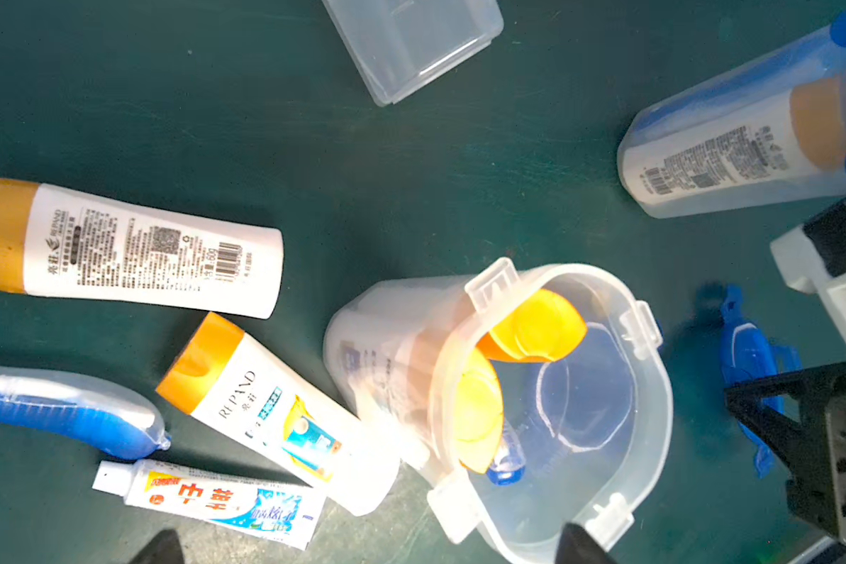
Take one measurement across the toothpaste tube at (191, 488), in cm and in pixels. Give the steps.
True span ≈ 10.5 cm
Opposite edges: (100, 465), (317, 521)
Span in the image = sqrt((317 - 100)^2 + (521 - 465)^2) = 224 px
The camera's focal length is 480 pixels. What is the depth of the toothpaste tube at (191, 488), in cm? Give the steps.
Depth = focal length * true span / span in the image = 480 * 10.5 / 224 = 22.5 cm
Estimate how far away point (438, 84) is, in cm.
27.2
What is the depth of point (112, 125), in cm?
21.4
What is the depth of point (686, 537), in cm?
34.7
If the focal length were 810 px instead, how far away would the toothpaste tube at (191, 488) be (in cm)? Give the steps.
Depth = focal length * true span / span in the image = 810 * 10.5 / 224 = 38.0 cm
